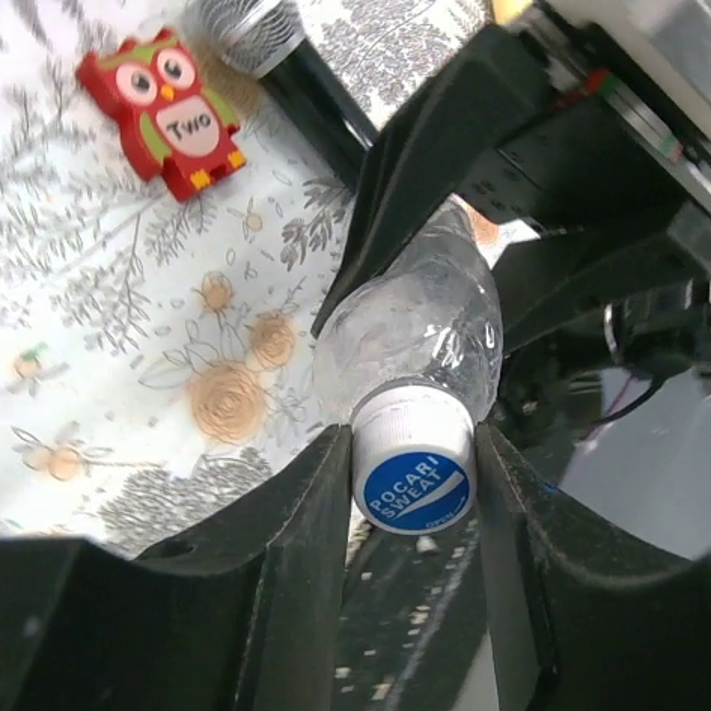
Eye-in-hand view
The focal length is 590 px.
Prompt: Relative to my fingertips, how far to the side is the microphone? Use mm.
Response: 80 millimetres to the left

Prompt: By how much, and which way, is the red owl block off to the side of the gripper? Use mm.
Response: 113 millimetres to the left

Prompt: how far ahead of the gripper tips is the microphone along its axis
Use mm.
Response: 224 millimetres

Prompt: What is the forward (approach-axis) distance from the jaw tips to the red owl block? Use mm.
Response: 178 millimetres

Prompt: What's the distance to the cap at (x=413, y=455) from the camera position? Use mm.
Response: 128 millimetres

